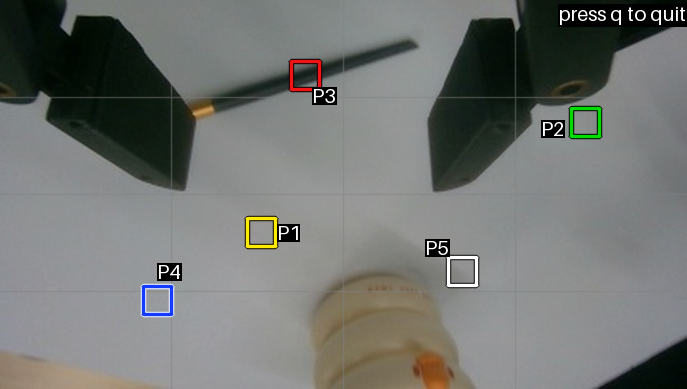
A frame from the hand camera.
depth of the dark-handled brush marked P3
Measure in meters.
Roughly 0.18 meters.

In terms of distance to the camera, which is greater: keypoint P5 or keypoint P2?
It would be keypoint P5.

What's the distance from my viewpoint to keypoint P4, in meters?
0.25 meters from the camera.

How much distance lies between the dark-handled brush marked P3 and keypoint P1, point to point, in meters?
Somewhere around 0.11 meters.

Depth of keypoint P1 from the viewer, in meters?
0.23 meters from the camera.

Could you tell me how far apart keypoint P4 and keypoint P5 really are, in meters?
Roughly 0.23 meters in a straight line.

